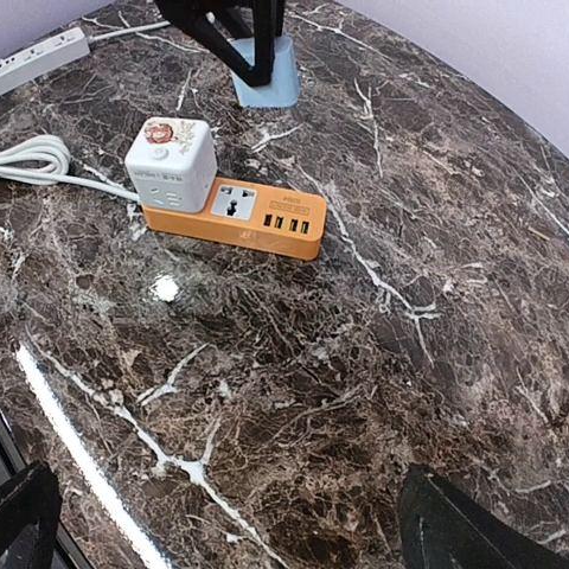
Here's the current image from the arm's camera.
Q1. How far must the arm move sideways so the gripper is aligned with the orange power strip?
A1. Right by 1.1 cm

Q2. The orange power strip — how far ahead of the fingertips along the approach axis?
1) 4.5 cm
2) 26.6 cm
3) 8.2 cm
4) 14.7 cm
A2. 2)

